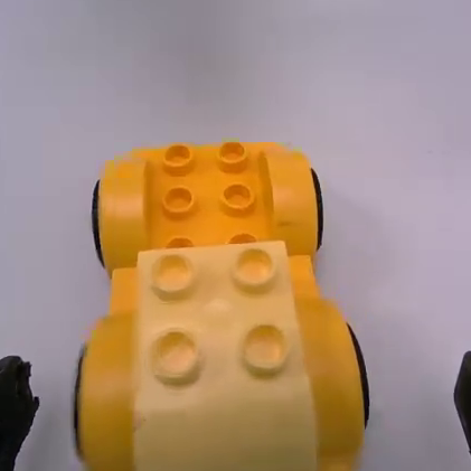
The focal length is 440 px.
Please give the horizontal and the vertical move that line up the jaws with the yellow car @ (x=205, y=207). Measure in centimeters. -> 1.1 centimeters to the left; 2.2 centimeters up
In this picture, how far from the camera is the yellow car @ (x=205, y=207)? Measure in centimeters. -> 12.4 centimeters
